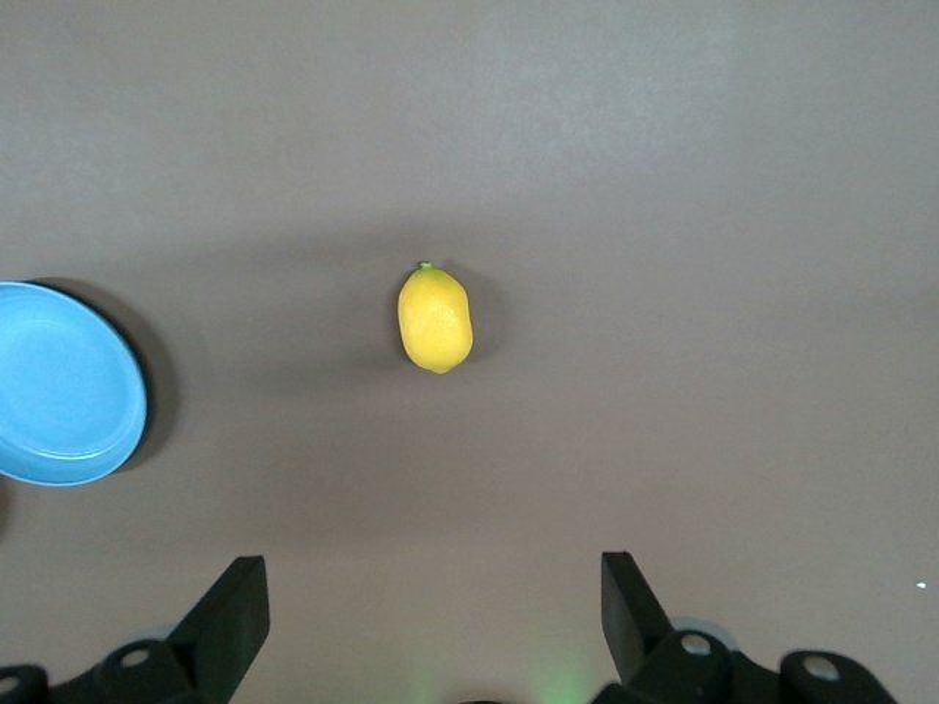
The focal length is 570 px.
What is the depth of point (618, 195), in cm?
47.3
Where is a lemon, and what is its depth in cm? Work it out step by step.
Location: (435, 323)
Edges: (426, 262), (442, 373)
Span in the image = √((442 − 426)² + (373 − 262)²) = 112 px
Actual span ≈ 9.4 cm
Depth = focal length × actual span / span in the image = 570 × 9.4 / 112 = 47.8 cm
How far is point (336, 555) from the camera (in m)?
0.59
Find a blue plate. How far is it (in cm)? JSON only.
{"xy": [74, 392], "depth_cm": 52.3}
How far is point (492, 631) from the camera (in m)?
0.62
